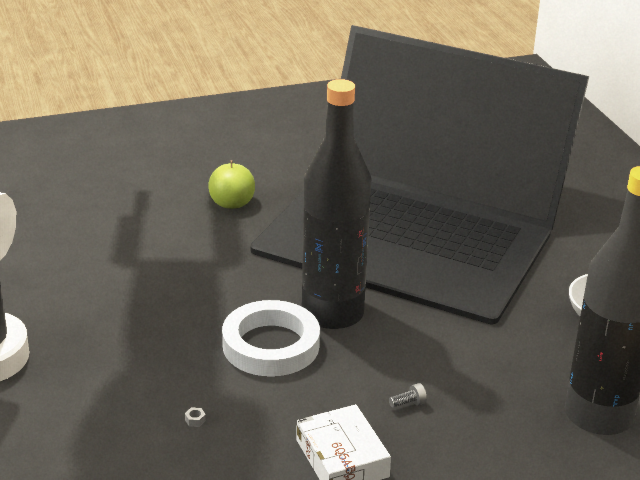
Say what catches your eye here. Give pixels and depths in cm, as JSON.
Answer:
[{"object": "box", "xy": [343, 446], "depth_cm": 125.4}, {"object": "bolt", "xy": [411, 396], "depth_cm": 134.4}]

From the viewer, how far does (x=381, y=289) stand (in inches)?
60.08

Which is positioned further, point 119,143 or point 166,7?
point 166,7

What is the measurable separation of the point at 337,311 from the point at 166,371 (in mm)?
213

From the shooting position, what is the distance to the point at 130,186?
1728 millimetres

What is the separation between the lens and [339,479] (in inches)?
48.48

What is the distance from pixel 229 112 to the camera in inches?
75.65

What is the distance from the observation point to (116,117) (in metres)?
1.899

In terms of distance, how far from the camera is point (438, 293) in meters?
1.511

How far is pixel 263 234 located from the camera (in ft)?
5.288

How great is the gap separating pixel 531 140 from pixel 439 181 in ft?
0.457

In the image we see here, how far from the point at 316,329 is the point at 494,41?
3.088m

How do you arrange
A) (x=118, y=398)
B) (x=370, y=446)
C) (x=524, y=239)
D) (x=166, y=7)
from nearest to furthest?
(x=370, y=446) < (x=118, y=398) < (x=524, y=239) < (x=166, y=7)

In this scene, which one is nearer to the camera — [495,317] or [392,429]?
[392,429]

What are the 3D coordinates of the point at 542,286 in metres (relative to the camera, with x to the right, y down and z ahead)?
(0.279, 0.058, 1.549)

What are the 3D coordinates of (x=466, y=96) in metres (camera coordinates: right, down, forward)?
(0.197, -0.193, 1.661)

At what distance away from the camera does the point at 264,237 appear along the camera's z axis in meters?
1.606

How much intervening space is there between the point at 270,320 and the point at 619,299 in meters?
0.430
